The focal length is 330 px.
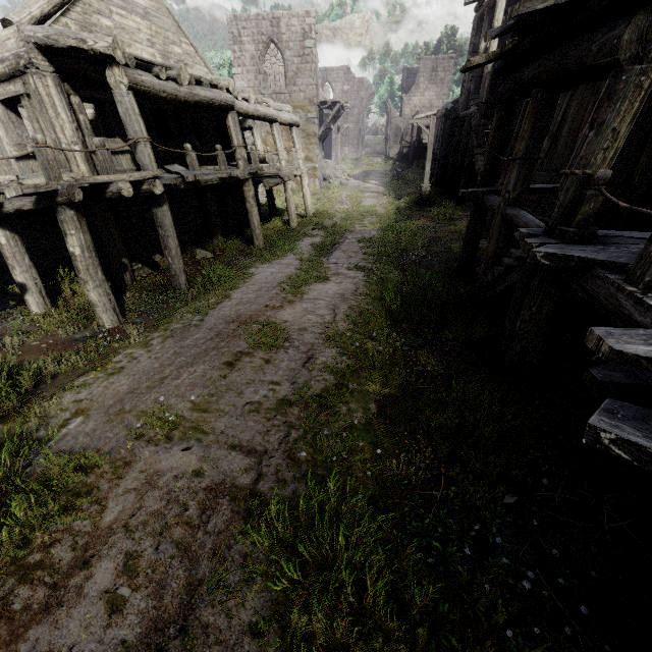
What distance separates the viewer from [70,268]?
32.2 feet

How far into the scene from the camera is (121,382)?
16.1 feet

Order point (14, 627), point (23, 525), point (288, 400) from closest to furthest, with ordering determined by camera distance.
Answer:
point (14, 627) < point (23, 525) < point (288, 400)

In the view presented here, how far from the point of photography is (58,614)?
2414 mm

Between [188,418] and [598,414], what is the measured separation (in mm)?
4183

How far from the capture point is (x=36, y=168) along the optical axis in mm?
8664

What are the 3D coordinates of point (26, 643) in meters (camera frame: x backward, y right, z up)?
(-2.28, -2.09, -2.21)

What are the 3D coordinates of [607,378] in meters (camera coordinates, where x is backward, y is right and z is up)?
(-2.48, 2.14, -0.40)

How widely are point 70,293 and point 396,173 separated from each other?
3184cm

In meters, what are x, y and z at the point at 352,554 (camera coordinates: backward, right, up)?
(-2.61, 0.22, -1.83)

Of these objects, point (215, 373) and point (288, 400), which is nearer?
point (288, 400)

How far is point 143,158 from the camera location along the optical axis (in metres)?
7.70

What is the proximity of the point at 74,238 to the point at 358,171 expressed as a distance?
34.5m

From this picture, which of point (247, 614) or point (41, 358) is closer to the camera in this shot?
point (247, 614)

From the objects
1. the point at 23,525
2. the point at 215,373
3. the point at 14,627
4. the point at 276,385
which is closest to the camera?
the point at 14,627

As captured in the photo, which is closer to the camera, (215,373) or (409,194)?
(215,373)

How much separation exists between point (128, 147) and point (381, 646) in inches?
482

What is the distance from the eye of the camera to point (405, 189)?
26016mm

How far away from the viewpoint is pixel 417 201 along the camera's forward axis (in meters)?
21.1

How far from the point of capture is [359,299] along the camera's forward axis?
24.8ft

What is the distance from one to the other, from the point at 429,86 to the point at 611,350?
5222cm

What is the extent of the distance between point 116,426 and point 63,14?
427 inches

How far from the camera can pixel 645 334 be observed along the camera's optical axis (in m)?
2.23
